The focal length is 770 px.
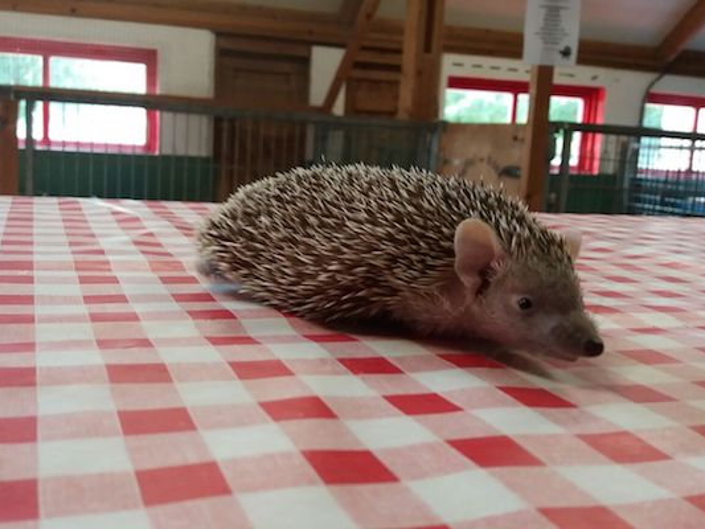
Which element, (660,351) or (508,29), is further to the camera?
(508,29)

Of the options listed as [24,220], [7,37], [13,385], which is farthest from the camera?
[7,37]

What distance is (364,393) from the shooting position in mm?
626

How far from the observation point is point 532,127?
287cm

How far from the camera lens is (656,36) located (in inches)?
273

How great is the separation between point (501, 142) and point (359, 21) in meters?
1.74

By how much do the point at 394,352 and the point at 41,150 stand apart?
13.9 feet

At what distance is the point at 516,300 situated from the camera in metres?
0.75

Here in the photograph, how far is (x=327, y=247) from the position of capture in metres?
0.86

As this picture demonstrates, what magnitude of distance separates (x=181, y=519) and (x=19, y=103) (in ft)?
13.9

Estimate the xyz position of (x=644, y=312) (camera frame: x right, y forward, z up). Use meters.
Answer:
(0.38, 1.02, -0.06)

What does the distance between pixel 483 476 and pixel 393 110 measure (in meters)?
6.27

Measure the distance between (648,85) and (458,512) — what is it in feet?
25.0

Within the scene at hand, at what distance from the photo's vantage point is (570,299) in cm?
74

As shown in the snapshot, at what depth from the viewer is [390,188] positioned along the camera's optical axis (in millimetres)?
899

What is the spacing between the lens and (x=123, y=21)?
18.7ft

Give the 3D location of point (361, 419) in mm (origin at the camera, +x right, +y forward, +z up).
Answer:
(7, 566, -114)

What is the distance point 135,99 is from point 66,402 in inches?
110

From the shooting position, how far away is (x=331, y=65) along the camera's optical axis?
6352 mm

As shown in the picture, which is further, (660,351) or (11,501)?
(660,351)

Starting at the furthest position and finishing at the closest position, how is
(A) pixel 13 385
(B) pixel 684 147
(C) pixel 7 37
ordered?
(C) pixel 7 37
(B) pixel 684 147
(A) pixel 13 385

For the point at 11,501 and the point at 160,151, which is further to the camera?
the point at 160,151

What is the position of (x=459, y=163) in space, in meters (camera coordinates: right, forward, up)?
(0.66, 4.77, 0.62)
